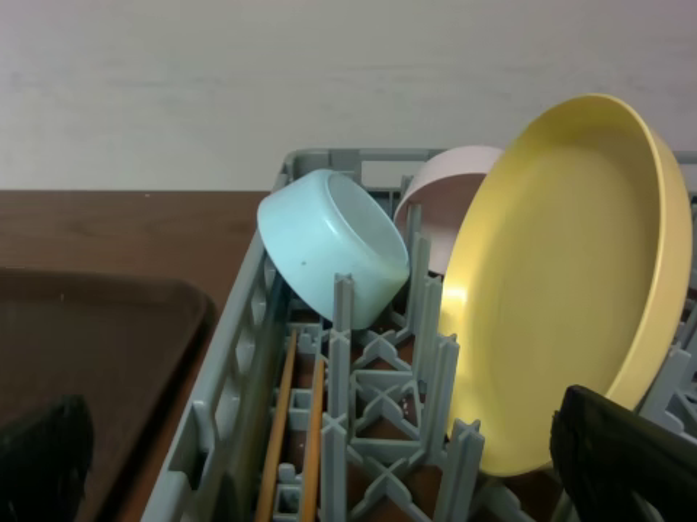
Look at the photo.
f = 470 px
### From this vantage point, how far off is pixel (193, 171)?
60.0 centimetres

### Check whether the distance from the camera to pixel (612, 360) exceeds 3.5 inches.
Yep

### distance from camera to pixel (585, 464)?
8.6 centimetres

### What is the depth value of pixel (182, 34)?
51.7 centimetres

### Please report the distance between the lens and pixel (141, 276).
41.5 centimetres

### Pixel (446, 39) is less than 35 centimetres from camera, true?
Nope

